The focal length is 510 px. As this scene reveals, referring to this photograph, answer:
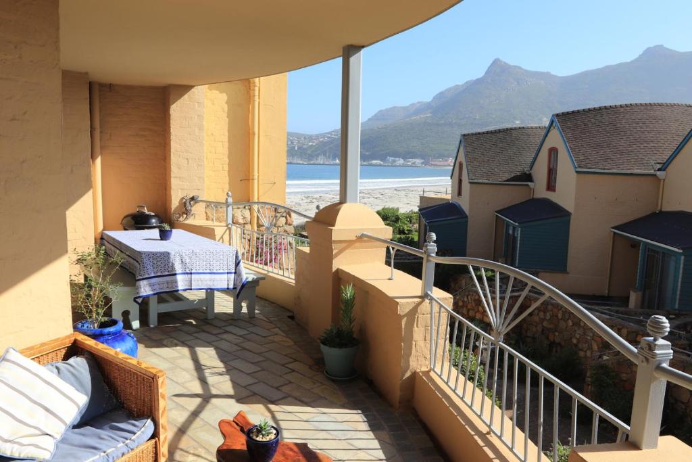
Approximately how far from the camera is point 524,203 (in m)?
19.1

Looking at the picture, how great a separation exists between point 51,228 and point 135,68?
14.9ft

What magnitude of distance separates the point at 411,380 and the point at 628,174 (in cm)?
1424

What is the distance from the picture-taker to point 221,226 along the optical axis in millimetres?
7773

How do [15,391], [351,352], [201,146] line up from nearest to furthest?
[15,391]
[351,352]
[201,146]

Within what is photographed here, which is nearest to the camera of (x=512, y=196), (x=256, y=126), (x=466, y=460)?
(x=466, y=460)

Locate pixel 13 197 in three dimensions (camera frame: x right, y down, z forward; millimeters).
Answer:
(-1834, -183, 2809)

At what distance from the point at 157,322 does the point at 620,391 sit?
10.1m

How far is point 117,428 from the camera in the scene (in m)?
2.44

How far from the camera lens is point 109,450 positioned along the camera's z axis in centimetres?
226

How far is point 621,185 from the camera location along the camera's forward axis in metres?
15.4

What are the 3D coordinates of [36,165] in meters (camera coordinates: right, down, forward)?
(-1.75, -0.37, 2.88)

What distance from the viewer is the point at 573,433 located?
2.26 metres

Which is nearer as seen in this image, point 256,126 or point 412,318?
point 412,318

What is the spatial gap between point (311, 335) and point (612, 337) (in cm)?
368

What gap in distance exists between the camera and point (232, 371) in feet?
14.0

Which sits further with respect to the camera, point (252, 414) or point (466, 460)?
point (252, 414)

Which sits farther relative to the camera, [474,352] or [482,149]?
[482,149]

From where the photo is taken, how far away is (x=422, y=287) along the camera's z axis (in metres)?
3.68

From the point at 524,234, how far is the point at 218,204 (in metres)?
12.1

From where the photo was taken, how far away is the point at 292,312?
614 centimetres

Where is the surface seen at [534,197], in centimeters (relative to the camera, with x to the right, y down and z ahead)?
(718, -128, 1933)

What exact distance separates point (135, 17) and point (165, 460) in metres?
3.57
